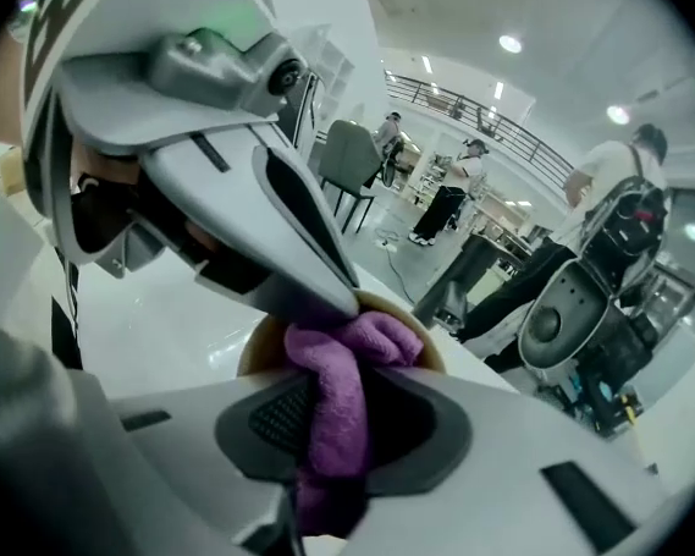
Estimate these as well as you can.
Answer this for the image: the cloth at (x=370, y=336) closer to the camera than the spot at pixel (x=288, y=185)?
=> Yes.
Answer this for the image: the spot at pixel (x=367, y=238) closer to the camera than the spot at pixel (x=281, y=225)?
=> No.
Compute the depth of the spot at pixel (x=237, y=126) in camera coordinates.
=> Approximately 5.8 centimetres.
How far back from the lens is the spot at pixel (x=214, y=275)?
=> Approximately 6.1 centimetres.
Find out if the spot at pixel (x=265, y=275) is farther than 10 centimetres from the camera
=> No.
How far away does the spot at pixel (x=247, y=131) sit from the point where this was shot?
=> Approximately 6.4 centimetres.
Find the real distance, not the image one, between the cloth at (x=370, y=336) and the spot at pixel (x=247, y=131).
=> Approximately 10.9 centimetres.
